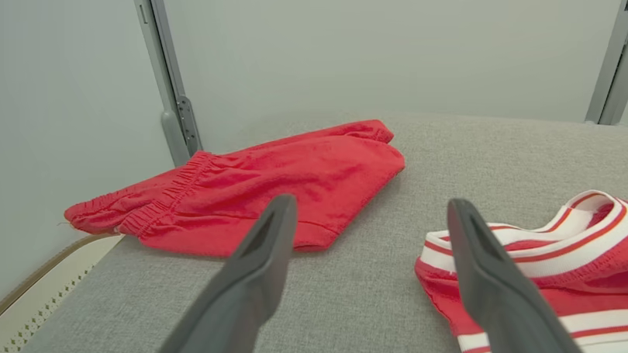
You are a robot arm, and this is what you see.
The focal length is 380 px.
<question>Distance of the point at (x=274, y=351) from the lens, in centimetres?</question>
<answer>22.2 centimetres</answer>
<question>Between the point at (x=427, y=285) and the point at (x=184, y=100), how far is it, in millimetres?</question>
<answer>911 millimetres</answer>
